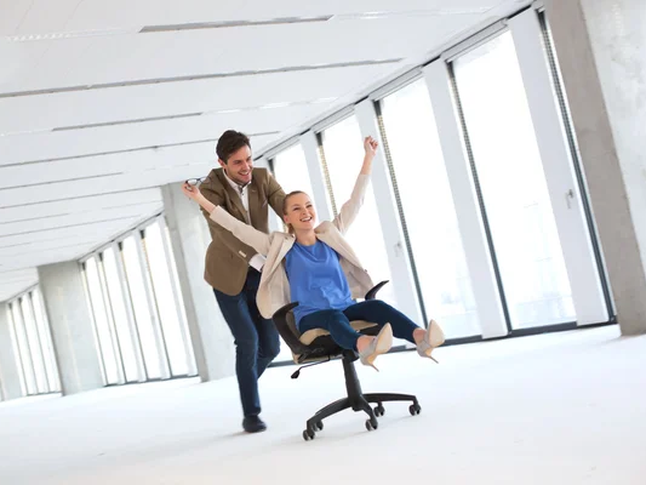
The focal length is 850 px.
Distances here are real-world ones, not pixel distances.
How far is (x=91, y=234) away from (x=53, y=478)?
10.9 meters

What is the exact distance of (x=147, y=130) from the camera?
8414 millimetres

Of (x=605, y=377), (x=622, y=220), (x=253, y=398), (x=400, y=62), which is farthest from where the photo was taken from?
(x=400, y=62)

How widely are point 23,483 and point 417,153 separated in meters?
5.54

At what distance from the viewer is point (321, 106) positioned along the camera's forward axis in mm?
9196

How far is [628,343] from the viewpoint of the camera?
509cm

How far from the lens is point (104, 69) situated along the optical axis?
6.18 meters

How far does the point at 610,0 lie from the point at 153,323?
1119 centimetres

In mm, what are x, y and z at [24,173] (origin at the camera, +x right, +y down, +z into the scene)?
(-3189, -733, 9057)

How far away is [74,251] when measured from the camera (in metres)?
16.8

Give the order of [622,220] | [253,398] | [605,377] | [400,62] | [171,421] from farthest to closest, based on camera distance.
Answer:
[400,62] > [171,421] > [622,220] > [253,398] > [605,377]

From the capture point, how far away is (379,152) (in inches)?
360

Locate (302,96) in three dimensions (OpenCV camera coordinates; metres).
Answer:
(-0.21, -1.47, 8.56)

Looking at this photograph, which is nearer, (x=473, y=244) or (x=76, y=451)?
(x=76, y=451)

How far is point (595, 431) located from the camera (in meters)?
2.73

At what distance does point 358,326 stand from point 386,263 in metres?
6.07

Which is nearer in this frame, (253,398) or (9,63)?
(253,398)

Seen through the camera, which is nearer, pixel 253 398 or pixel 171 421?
pixel 253 398

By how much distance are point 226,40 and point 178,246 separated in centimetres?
603

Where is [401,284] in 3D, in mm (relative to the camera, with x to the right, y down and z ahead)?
(857, 455, 9251)

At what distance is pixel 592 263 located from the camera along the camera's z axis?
22.8 feet

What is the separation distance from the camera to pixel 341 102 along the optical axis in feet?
30.5

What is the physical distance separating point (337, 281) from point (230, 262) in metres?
0.75
